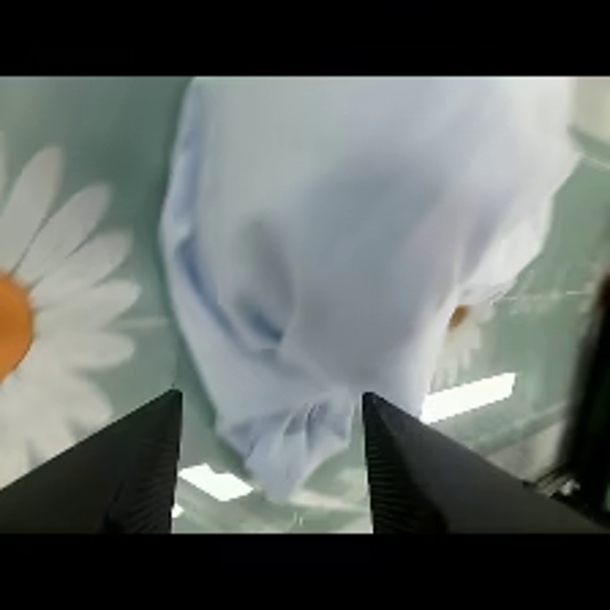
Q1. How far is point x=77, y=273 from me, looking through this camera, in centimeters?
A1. Looks like 22.9 centimeters.

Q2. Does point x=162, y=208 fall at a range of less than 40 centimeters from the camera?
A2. yes

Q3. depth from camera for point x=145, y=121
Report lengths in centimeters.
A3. Somewhere near 23.7 centimeters.

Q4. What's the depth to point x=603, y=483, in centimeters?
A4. About 67.5 centimeters.

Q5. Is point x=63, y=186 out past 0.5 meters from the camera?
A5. no

